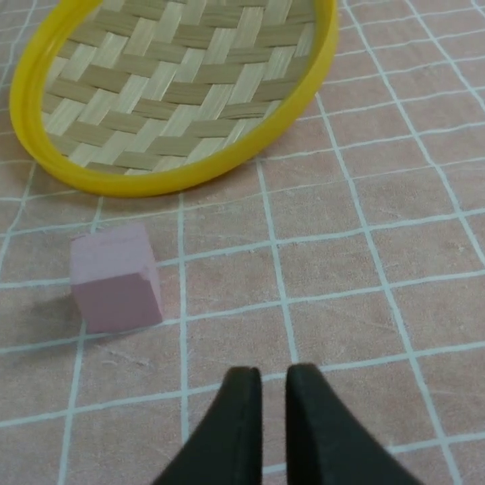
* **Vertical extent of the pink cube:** 1.3 in
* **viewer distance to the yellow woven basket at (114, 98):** 16.6 in
